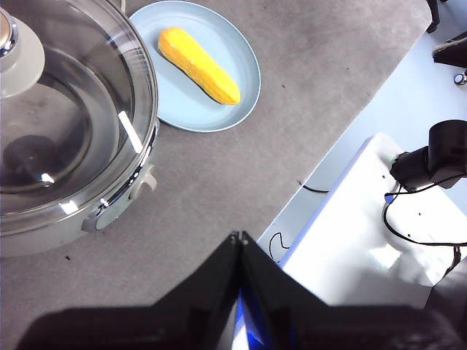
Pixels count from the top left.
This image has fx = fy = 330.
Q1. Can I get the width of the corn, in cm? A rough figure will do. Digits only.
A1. 4

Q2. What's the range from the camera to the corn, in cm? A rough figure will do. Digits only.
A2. 44

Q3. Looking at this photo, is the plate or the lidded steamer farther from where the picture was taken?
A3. plate

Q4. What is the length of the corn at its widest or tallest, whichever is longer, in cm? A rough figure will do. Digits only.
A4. 13

